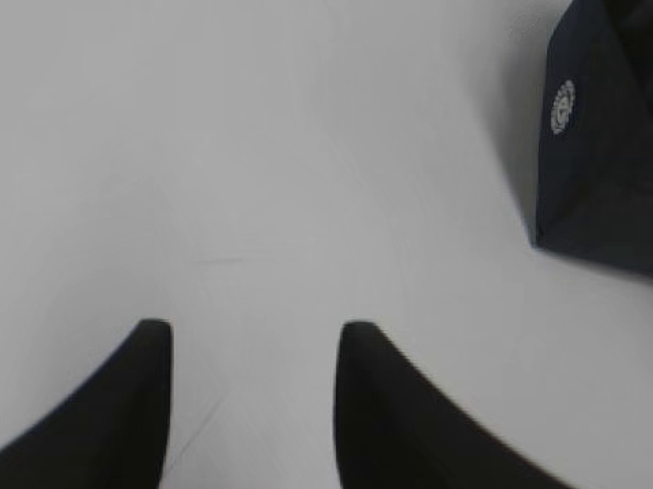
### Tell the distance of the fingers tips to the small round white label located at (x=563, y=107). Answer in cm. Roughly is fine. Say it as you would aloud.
Thirty-seven centimetres.

